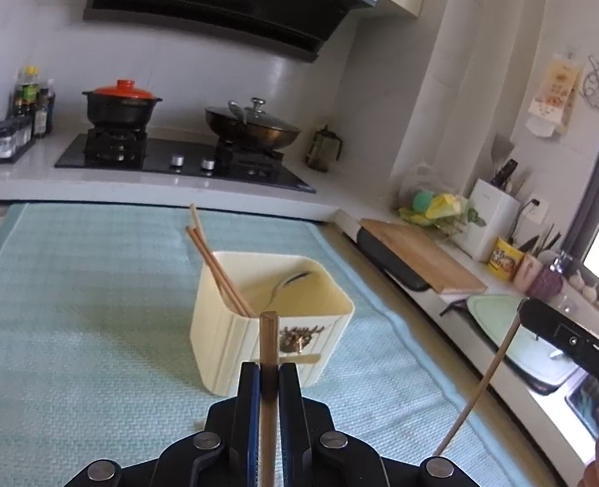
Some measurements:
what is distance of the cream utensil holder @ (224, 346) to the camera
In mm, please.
330 millimetres
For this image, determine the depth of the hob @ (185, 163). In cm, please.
93.2 centimetres
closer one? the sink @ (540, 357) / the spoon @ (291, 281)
The spoon
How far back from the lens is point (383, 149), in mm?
1161 millimetres
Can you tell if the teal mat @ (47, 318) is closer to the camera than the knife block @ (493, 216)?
Yep
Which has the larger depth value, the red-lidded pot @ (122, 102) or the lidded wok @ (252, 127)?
The lidded wok
